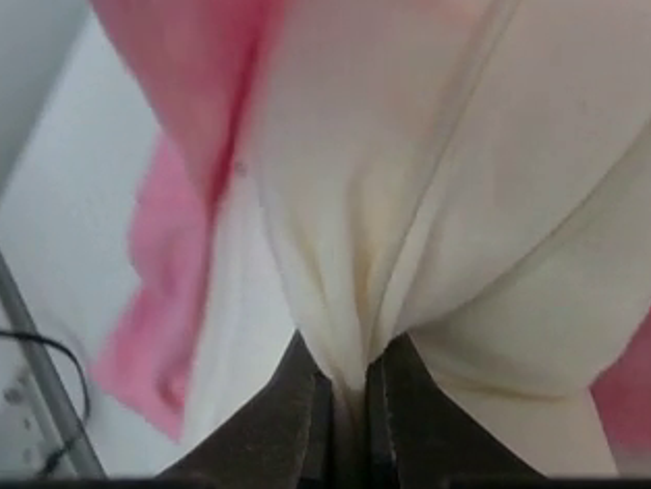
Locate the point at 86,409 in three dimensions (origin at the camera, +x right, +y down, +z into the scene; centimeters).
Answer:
(-15.7, 10.8, 54.7)

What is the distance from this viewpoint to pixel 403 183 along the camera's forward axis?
0.407 feet

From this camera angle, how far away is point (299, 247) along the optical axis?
118 mm

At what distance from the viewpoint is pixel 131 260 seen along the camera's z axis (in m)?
0.528

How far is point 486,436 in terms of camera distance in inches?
3.59

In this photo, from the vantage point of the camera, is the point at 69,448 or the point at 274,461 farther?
the point at 69,448

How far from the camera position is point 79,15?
2.310 ft

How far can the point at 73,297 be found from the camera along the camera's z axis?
58.8 centimetres

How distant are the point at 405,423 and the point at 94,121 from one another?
0.568m

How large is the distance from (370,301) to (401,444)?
3.2 cm

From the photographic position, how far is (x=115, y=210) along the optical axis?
573 millimetres

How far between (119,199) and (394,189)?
0.474 meters

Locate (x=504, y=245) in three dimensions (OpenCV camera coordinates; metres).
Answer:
(0.029, 0.000, 0.133)

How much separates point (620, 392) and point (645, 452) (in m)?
0.021

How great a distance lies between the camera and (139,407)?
0.491 meters

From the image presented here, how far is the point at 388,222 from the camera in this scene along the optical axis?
0.121 meters

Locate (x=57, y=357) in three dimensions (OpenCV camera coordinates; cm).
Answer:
(-19.0, 8.0, 58.9)

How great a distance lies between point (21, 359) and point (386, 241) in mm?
539

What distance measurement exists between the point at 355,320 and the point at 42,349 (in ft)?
1.754
